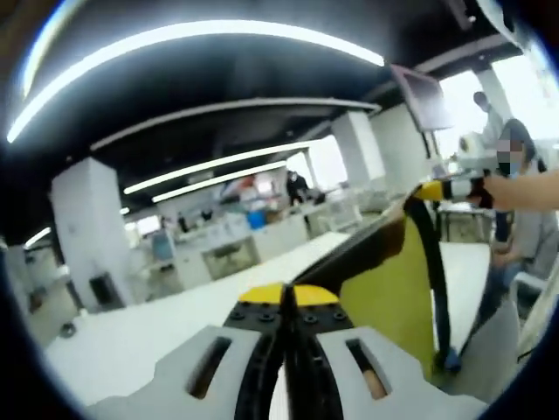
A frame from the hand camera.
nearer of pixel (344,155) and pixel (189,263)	pixel (189,263)
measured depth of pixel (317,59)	7.4 feet
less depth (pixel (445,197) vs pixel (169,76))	pixel (445,197)
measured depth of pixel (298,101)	10.0 feet
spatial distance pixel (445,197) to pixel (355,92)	14.6 feet
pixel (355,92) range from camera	11.6 feet
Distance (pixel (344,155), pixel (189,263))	14.3 feet
